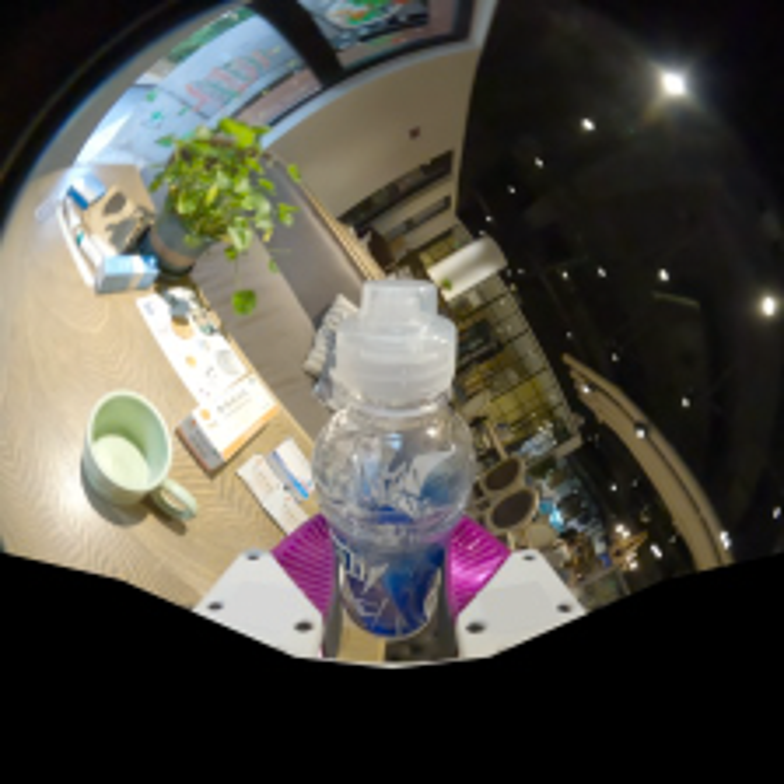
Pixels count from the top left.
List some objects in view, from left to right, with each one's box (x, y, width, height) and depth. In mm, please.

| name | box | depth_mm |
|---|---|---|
| green potted plant | [144, 119, 154, 196] | 320 |
| gray sofa | [192, 168, 172, 270] | 1337 |
| gray cushion | [192, 242, 137, 196] | 1088 |
| white card | [238, 455, 70, 77] | 421 |
| gray cushion | [270, 164, 94, 165] | 1305 |
| white cylindrical lampshade | [427, 238, 81, 63] | 4873 |

